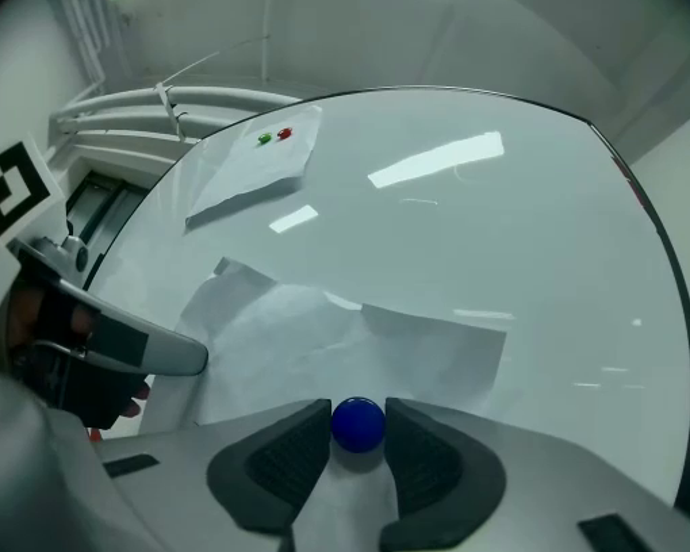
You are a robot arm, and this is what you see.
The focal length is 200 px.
Give me the range from the camera to the spot at (437, 388). (in inches) A rough figure will do.
4 inches
Find a round blue magnet and give the pixel. Not visible? Then just say 'none'.
(357, 424)
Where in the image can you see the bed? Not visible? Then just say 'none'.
none
